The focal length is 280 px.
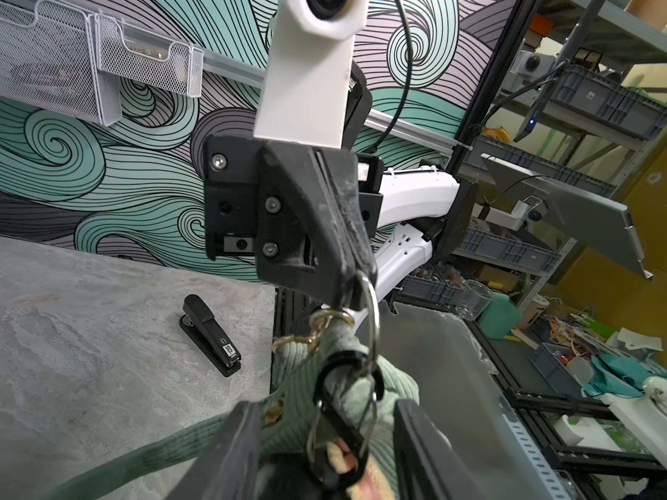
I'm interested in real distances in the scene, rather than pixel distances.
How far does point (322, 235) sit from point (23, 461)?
0.458 metres

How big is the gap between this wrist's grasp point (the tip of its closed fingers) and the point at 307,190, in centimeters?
7.7

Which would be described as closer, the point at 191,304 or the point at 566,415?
the point at 191,304

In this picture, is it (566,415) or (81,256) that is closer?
(81,256)

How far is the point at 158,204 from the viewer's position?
62.7cm

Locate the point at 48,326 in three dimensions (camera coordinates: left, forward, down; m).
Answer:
(0.459, 0.433, 0.115)

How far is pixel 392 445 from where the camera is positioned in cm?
7.1

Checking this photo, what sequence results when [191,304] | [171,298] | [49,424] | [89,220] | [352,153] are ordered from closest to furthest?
1. [352,153]
2. [49,424]
3. [191,304]
4. [171,298]
5. [89,220]

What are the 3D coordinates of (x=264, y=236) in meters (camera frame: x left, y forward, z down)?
(0.035, 0.139, -0.006)

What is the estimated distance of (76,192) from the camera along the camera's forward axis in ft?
1.945

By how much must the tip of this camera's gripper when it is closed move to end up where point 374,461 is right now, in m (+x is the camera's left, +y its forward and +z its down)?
(-0.017, 0.005, 0.019)

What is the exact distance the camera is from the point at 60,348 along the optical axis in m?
0.412

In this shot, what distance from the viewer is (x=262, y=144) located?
13.7cm

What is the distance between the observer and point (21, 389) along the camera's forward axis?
0.354m

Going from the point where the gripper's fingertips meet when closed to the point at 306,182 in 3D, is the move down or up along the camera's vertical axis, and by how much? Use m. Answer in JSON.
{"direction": "up", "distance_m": 0.078}

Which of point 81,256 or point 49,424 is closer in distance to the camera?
point 49,424

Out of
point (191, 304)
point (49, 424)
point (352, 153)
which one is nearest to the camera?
point (352, 153)

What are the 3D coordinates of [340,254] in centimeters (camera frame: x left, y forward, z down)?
(-0.2, 9.7, 0.2)

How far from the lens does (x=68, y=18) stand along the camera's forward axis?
0.400 m

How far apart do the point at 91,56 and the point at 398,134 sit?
1.769 ft

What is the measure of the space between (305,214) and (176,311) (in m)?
0.539

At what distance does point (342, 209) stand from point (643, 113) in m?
2.464

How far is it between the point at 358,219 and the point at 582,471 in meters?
0.725

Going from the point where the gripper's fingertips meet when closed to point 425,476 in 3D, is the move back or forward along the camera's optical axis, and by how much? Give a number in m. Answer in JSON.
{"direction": "back", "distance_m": 0.034}

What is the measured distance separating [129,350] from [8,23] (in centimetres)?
48.4

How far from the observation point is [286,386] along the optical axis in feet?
0.382

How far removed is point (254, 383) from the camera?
1.536 feet
